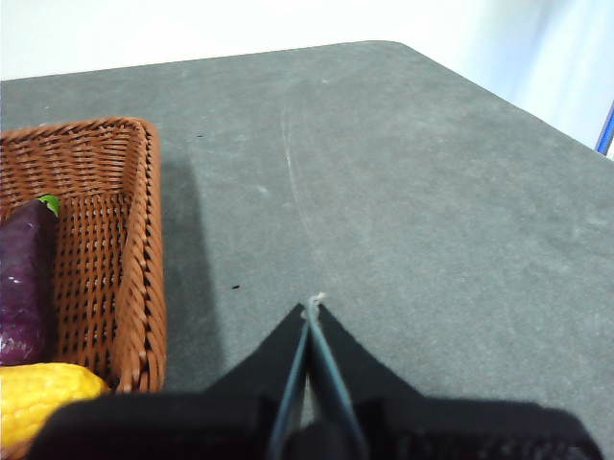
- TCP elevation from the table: 11.5 centimeters.
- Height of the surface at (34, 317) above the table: 4.8 centimeters.
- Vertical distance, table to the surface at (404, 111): 0.0 centimeters.
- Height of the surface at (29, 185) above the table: 2.7 centimeters.
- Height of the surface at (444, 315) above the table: 0.0 centimeters.
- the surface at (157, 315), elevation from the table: 6.6 centimeters.
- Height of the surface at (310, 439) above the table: 14.5 centimeters.
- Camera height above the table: 21.4 centimeters.
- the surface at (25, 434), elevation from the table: 4.0 centimeters.
